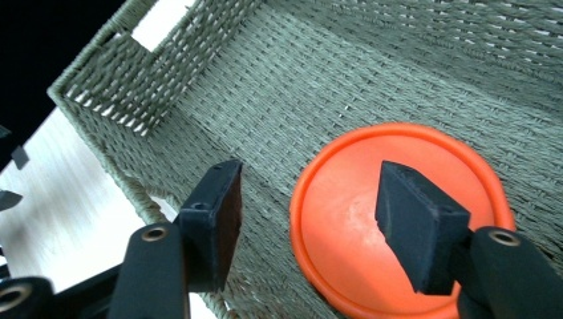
Can you tell me which is farther away, point (43, 170) or point (526, 200)? point (43, 170)
How much farther from the camera is point (27, 170) than point (506, 75)? Roughly is fine. 0.22 m
how far point (506, 75) from point (561, 198)
Roughly is fine. 0.10 m
Determine the distance from point (526, 200) to point (27, 170). Roughly is fine. 0.62 m
